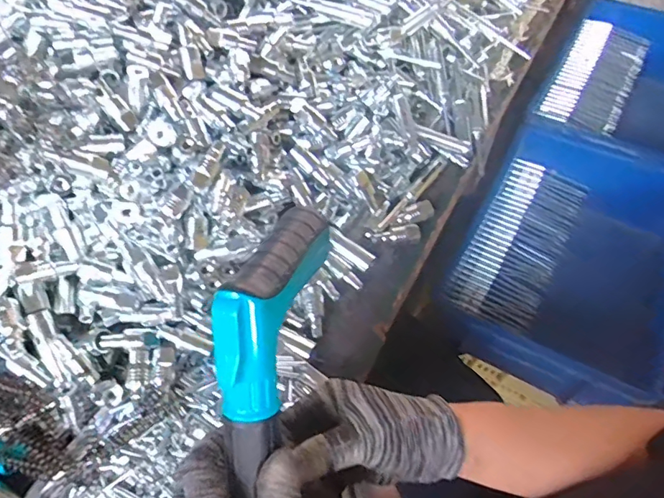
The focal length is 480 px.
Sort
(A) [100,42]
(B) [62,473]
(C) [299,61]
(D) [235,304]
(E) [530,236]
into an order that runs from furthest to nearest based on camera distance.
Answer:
(E) [530,236] > (C) [299,61] > (A) [100,42] > (B) [62,473] > (D) [235,304]

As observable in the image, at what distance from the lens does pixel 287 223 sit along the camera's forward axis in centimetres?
31.1

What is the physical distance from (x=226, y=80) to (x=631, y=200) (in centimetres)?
70.3

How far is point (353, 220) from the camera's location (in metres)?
0.55

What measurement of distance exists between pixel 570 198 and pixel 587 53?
1.101 ft

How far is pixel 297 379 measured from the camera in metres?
0.45

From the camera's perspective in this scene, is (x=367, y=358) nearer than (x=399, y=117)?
Yes

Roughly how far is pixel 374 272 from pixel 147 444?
0.28m

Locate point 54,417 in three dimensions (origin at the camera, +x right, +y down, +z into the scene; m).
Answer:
(-0.242, 0.147, 0.407)

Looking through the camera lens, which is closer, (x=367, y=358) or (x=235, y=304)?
(x=235, y=304)

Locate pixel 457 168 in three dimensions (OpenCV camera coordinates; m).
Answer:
(0.149, -0.097, 0.592)

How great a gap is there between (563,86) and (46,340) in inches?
37.49

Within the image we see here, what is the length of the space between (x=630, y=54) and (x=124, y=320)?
3.547ft

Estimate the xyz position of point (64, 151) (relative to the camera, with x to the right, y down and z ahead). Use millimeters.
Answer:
(-241, -87, 418)

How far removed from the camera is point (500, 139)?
2.955ft

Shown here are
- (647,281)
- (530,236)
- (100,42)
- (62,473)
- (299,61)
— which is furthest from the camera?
(530,236)

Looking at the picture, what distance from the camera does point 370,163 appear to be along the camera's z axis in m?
0.54

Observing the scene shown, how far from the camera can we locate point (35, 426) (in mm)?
399

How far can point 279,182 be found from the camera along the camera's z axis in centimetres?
49.5

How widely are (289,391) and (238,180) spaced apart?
0.21 meters

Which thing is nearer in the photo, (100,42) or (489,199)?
(100,42)

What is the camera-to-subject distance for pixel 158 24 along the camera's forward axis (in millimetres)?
478

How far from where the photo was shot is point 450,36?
0.63m
